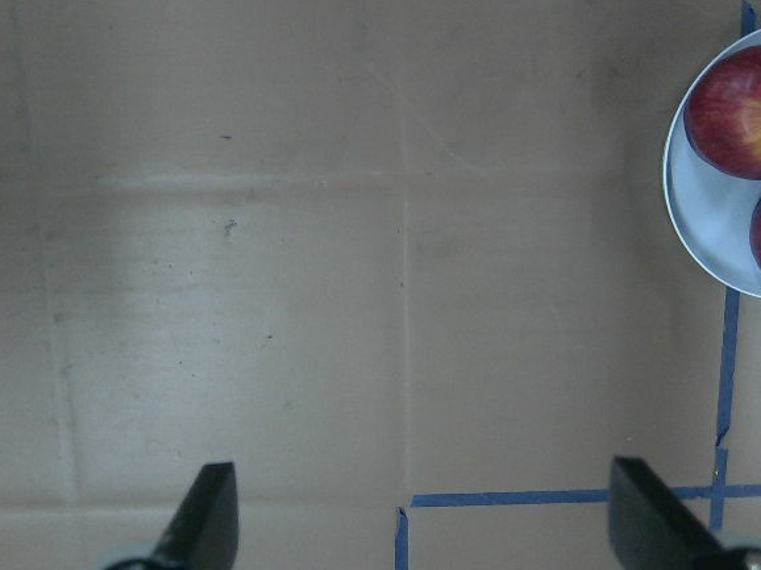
How far to go forward till I'm level with the apple at (737, 109)? No need to be exact.
Answer: 8 in
how far should the hand go to the side and up or down to be in front of the apple at (737, 109)
No need to be exact.
Answer: 8 in to the right; 5 in up
